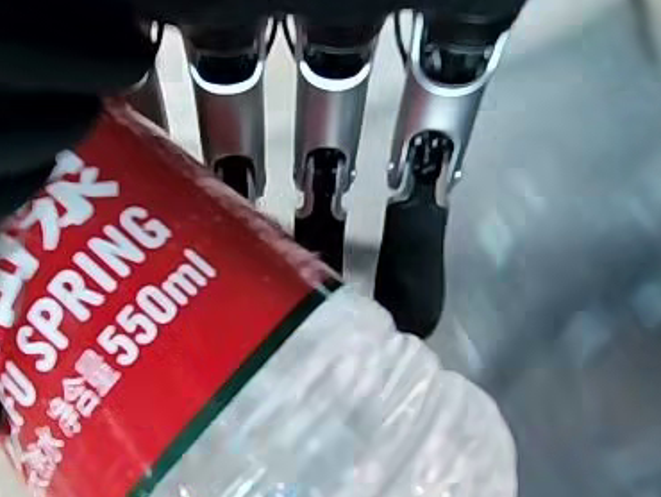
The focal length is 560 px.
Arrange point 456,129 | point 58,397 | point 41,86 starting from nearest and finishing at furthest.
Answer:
point 41,86, point 58,397, point 456,129

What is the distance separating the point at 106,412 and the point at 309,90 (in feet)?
0.271

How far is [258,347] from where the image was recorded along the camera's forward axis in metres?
0.069

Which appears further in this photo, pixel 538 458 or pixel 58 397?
pixel 538 458

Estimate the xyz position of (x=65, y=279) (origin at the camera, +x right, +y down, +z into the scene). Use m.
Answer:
(-0.036, 0.004, 0.071)

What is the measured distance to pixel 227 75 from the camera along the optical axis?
0.391 ft

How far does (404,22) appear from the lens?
14.9 centimetres

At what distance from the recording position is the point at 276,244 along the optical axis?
8.2 cm

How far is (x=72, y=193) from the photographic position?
0.076m

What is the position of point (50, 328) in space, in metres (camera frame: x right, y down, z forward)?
(-0.037, 0.010, 0.069)

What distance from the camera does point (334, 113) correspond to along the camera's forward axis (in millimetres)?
128

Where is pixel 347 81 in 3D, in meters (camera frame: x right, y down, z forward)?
(0.003, -0.033, 0.117)

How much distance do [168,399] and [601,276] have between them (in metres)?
0.175

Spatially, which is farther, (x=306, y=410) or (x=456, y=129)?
(x=456, y=129)

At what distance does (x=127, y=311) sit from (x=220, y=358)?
0.047 ft

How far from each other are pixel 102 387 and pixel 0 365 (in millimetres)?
17

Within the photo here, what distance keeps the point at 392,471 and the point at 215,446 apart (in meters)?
0.023

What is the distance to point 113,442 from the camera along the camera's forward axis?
0.213 ft

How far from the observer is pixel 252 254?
78mm

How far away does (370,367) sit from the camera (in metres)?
0.075

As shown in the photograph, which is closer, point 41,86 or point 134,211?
point 41,86

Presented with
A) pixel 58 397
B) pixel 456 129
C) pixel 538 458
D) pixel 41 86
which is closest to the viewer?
pixel 41 86
